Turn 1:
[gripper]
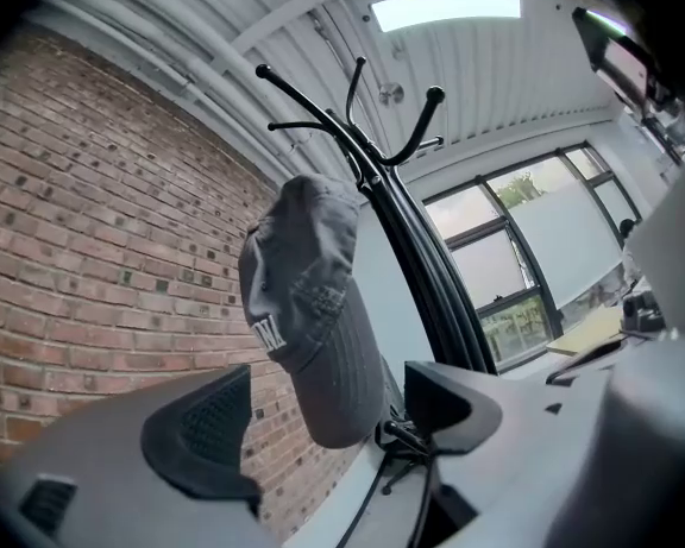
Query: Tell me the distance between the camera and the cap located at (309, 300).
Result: Judging by eye, the cap located at (309, 300) is 12.6 cm from the camera.
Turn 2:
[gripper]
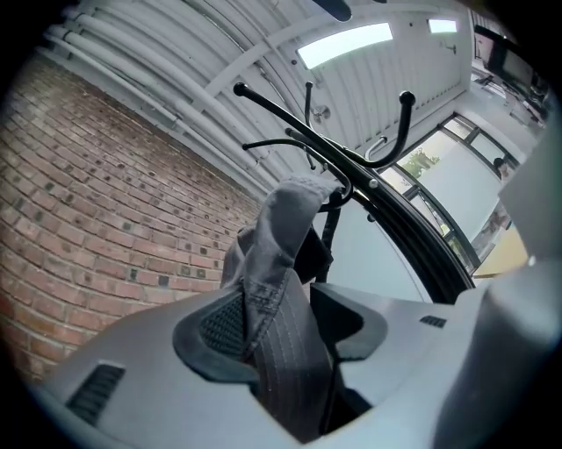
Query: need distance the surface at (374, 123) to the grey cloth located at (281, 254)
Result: distance from the surface at (374, 123) to the grey cloth located at (281, 254) is roughly 262.5 cm
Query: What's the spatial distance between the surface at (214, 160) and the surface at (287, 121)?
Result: The distance separating the surface at (214, 160) and the surface at (287, 121) is roughly 122.1 cm.
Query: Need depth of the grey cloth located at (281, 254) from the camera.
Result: Along the camera's viewing axis, the grey cloth located at (281, 254) is 8.1 cm out.
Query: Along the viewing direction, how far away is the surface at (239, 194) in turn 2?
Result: Judging by eye, the surface at (239, 194) in turn 2 is 126.7 cm from the camera.
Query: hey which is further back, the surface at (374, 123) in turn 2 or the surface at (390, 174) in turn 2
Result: As for the surface at (374, 123) in turn 2 and the surface at (390, 174) in turn 2, the farther away is the surface at (390, 174) in turn 2.
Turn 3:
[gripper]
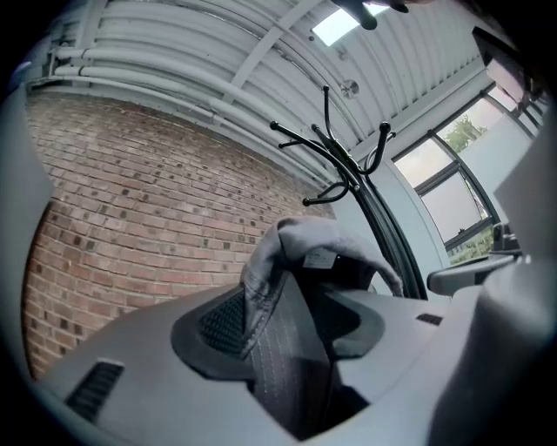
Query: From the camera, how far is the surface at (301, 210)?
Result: In camera coordinates, the surface at (301, 210) has a depth of 136.7 cm.
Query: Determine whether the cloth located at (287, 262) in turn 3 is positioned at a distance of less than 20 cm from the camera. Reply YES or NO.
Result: YES
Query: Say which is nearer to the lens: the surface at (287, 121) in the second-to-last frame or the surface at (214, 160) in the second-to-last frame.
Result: From the camera's viewpoint, the closer of the surface at (287, 121) in the second-to-last frame and the surface at (214, 160) in the second-to-last frame is the surface at (287, 121) in the second-to-last frame.
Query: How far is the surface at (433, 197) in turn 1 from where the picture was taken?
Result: The z-distance from the camera to the surface at (433, 197) in turn 1 is 225.5 cm.
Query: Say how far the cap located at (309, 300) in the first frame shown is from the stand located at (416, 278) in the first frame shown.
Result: Measured point to point, the cap located at (309, 300) in the first frame shown and the stand located at (416, 278) in the first frame shown are 10.6 cm apart.
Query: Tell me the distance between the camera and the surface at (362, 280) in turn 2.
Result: The z-distance from the camera to the surface at (362, 280) in turn 2 is 136.0 cm.
